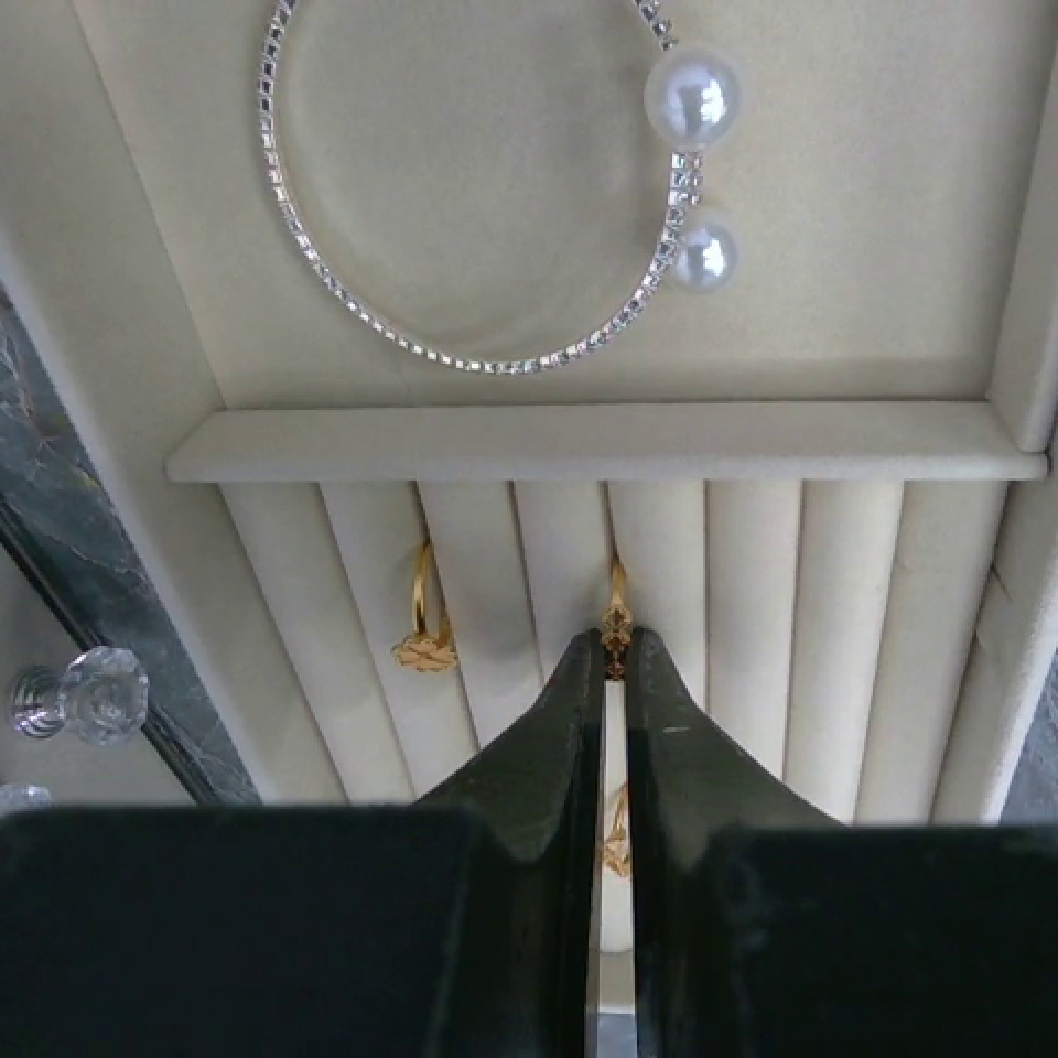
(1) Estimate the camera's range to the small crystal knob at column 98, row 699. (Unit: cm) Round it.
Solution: 16 centimeters
